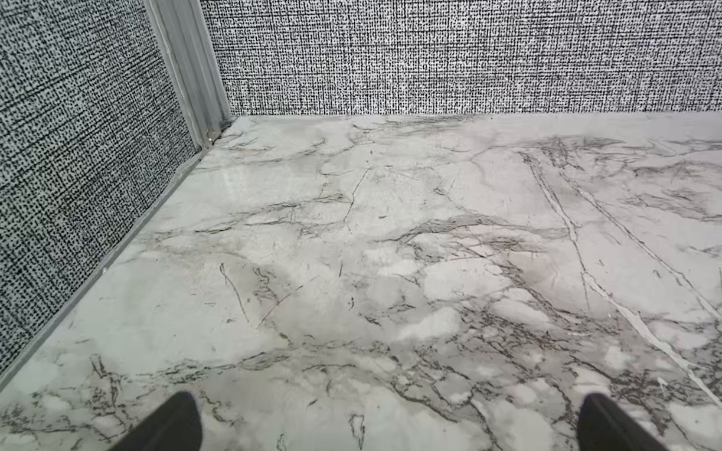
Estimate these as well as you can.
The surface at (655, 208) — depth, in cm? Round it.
29
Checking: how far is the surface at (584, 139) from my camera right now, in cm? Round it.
37
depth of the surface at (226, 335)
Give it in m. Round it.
0.25
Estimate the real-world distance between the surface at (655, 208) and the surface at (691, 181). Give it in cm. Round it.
6
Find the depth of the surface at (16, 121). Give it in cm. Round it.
32
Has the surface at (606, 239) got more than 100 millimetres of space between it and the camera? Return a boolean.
True
